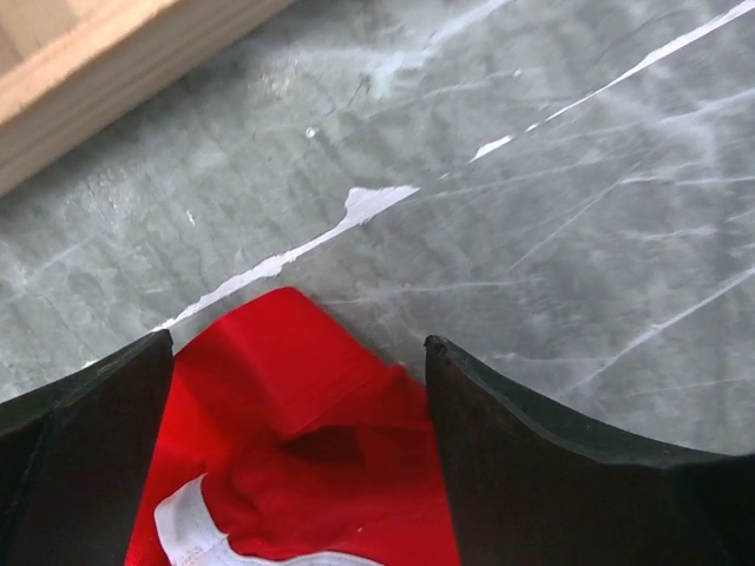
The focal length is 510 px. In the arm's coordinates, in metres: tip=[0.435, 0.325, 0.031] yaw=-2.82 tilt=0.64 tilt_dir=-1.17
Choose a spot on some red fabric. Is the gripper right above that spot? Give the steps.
Red fabric: pixel (301, 438)
Where the gripper would land: (295, 344)
Gap right in the image ~ 0.003 m
Gap up in the image ~ -0.020 m
Image right, in the arm's axes = (cos(yaw), sin(yaw)) = (cos(-2.82), sin(-2.82)) = (-0.949, -0.316)
Image up, in the arm's axes = (-sin(yaw), cos(yaw)) = (0.316, -0.949)
Move = gap right * image right + gap up * image up = 0.003 * (-0.949, -0.316) + (-0.020) * (0.316, -0.949) = (-0.009, 0.018) m
New position = tip + move = (0.435, 0.325) + (-0.009, 0.018) = (0.426, 0.343) m
Distance to move = sqrt((-0.009)**2 + 0.018**2) = 0.02012 m
Lined up (within 0.02 m)? 0.02012 >= 0.02, so no
